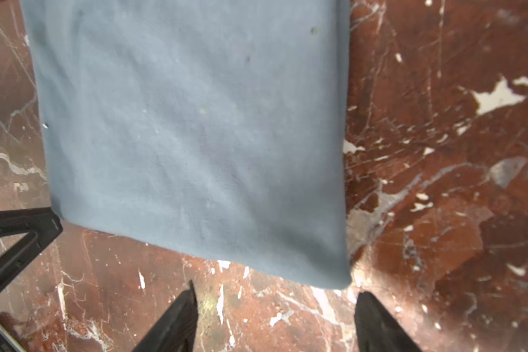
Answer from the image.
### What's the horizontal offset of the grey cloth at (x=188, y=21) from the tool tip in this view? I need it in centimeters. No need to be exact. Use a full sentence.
Centering the tool tip on the grey cloth at (x=188, y=21) calls for a sideways translation of 4 cm left.

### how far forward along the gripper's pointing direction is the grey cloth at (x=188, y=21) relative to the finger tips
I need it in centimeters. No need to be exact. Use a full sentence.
The forward distance from the fingertips along the gripper's pointing direction to the grey cloth at (x=188, y=21) is 7 cm.

